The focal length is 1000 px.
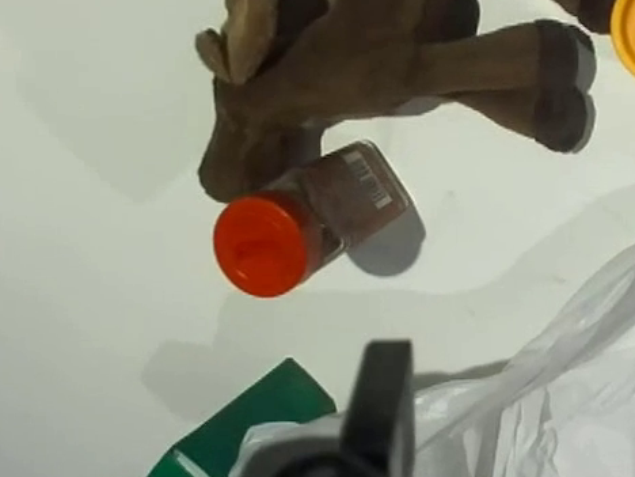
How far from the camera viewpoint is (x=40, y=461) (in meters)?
0.689

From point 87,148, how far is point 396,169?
0.192 metres

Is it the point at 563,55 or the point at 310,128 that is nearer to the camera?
the point at 563,55

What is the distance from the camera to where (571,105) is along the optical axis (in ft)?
1.421

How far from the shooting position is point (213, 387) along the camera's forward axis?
60.5 centimetres

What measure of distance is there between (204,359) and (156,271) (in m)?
0.058

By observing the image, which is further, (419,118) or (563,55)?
(419,118)

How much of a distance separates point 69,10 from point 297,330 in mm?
215

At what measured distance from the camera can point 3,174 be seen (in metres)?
0.633

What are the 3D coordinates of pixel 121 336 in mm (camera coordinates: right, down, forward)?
(-114, 59, 626)

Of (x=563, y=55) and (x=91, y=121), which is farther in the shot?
(x=91, y=121)

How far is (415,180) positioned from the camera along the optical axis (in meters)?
0.504

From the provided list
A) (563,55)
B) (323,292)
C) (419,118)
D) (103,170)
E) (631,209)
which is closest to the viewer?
(563,55)

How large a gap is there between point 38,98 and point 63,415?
201mm

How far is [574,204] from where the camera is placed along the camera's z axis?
18.48 inches

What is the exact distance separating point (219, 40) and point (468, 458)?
22.6 centimetres

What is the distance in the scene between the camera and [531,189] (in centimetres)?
47.7

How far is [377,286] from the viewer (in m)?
0.533

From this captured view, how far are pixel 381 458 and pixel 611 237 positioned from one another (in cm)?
36.6

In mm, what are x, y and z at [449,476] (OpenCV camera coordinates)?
(61, 109, 453)

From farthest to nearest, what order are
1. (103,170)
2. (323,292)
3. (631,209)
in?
(103,170) > (323,292) > (631,209)

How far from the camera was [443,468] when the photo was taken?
44.8 cm

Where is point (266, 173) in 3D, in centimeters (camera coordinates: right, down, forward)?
(-2.3, -3.1, 48.7)
